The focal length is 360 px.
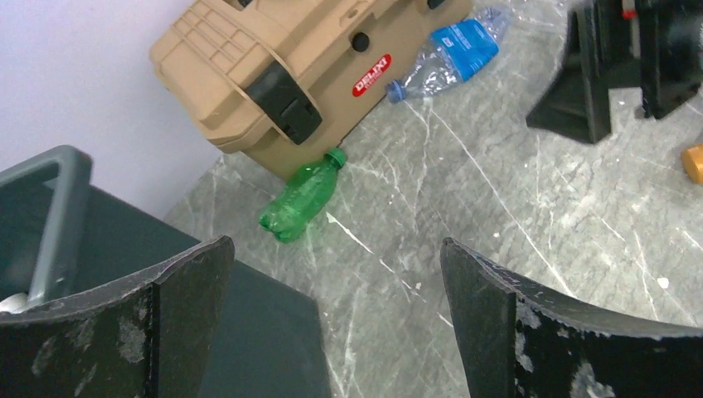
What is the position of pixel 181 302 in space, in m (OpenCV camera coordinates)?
(-0.049, 0.030, 0.104)

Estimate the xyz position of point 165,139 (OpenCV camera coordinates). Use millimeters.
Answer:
(-314, -105, 603)

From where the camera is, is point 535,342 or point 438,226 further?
point 438,226

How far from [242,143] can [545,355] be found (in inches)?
15.71

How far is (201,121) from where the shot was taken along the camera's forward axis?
401mm

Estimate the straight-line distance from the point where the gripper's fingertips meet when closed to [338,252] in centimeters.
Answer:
35.6

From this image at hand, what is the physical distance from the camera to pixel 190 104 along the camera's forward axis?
0.415m

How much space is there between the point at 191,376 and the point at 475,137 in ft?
1.511

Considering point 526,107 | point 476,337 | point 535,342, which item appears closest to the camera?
point 535,342

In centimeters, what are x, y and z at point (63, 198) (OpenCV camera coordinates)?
(-15.4, -0.1, 18.9)

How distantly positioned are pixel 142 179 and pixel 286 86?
0.368 metres

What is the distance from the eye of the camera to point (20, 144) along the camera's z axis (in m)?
0.483

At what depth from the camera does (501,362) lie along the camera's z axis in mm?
89

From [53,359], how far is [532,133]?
1.654 feet

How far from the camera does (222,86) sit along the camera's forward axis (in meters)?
0.399

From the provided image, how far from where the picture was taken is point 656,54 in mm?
227

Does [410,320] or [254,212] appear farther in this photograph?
[254,212]

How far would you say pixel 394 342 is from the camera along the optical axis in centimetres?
42.4

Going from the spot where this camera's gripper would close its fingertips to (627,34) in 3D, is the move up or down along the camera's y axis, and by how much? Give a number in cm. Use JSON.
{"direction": "up", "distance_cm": 12.9}

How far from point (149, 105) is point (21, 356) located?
23.44 inches

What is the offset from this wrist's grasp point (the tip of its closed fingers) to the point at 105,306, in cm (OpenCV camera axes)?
(-4.6, 0.5, -7.5)

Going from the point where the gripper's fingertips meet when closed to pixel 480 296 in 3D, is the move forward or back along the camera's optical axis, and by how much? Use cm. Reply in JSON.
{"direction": "back", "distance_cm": 4.5}

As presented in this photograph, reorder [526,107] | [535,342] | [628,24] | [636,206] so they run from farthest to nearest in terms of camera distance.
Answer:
[526,107] → [636,206] → [628,24] → [535,342]

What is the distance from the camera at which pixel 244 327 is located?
30.6 cm

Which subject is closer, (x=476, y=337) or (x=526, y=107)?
(x=476, y=337)

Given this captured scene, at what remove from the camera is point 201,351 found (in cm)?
11.9

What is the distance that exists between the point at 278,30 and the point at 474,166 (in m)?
0.294
